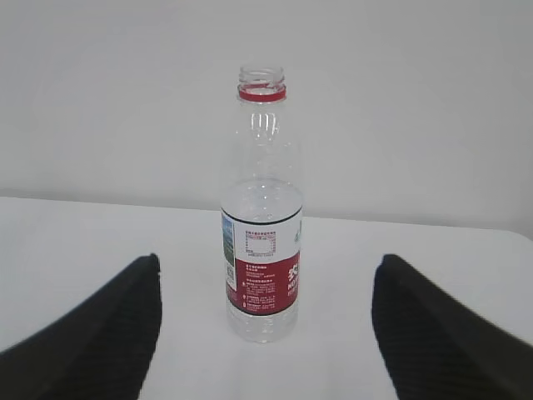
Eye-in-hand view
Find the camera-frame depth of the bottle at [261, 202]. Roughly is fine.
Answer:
around 28 cm
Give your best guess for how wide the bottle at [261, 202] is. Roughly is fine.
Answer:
around 6 cm
